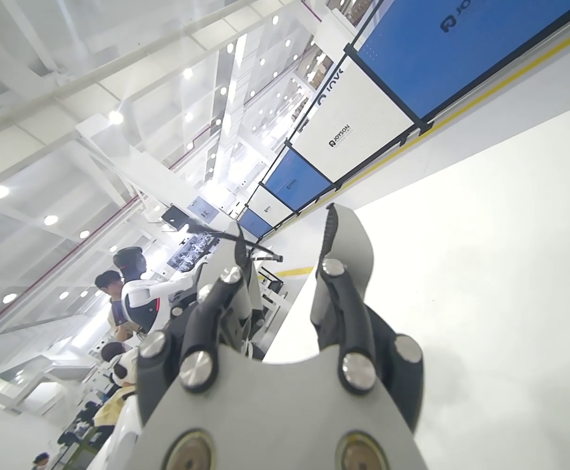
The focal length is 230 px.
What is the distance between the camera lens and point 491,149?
1.200 ft

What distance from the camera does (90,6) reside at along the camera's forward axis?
12.587ft

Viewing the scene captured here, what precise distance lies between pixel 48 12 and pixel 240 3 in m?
4.733

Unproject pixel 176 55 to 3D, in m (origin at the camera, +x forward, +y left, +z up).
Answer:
(5.261, 2.830, 4.698)

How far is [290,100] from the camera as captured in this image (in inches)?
289.13

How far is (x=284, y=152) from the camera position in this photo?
318.2 centimetres

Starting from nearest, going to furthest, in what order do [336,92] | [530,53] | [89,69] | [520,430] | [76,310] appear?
[520,430] < [530,53] < [336,92] < [89,69] < [76,310]

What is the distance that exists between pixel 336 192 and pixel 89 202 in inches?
276.90

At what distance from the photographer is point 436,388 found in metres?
0.228

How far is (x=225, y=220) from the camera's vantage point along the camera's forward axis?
16.981 feet

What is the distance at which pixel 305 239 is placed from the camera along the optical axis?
2836 mm

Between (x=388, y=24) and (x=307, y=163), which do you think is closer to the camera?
(x=388, y=24)

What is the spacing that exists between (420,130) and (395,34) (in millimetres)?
880

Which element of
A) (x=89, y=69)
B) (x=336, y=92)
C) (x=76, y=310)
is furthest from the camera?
(x=76, y=310)

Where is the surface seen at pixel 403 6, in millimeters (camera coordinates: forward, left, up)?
(1522, -910, 1745)

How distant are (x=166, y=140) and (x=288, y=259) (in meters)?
6.226

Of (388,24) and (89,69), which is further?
(89,69)

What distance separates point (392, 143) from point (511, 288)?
258.6 centimetres

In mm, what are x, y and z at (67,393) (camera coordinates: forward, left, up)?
(5256, 5372, -3903)

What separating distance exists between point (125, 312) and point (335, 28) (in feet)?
32.513

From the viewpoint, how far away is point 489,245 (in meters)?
0.271

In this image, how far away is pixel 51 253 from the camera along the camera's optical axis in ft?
18.431

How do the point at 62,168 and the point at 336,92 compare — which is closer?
the point at 336,92
